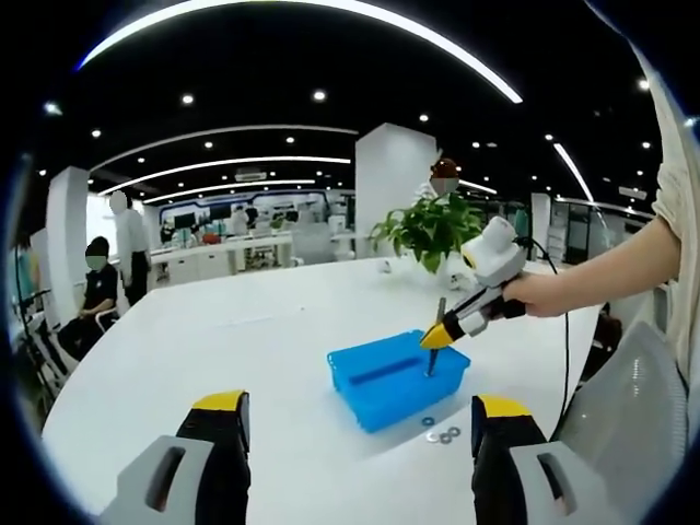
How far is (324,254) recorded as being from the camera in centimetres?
231.3

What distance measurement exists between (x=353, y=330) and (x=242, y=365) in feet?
0.80

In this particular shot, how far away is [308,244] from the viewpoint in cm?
222.6

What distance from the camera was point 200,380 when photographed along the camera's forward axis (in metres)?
0.29

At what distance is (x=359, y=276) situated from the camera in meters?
0.94

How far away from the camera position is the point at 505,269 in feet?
0.79

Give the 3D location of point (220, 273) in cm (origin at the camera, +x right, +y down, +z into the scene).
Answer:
(-160.4, -12.1, 223.0)

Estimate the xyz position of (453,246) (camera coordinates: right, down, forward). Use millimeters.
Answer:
(290, -123, 703)

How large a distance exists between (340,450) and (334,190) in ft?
17.82

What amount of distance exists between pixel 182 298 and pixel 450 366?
89.1cm

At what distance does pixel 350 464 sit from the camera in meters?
0.19

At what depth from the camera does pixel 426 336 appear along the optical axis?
31.4 centimetres

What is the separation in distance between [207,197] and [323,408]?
6.06 m

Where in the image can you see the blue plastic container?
(384,377)

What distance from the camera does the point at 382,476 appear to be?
0.17m

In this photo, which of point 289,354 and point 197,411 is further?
point 289,354

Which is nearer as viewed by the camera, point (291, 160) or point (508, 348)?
point (508, 348)

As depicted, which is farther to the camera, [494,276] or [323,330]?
[323,330]
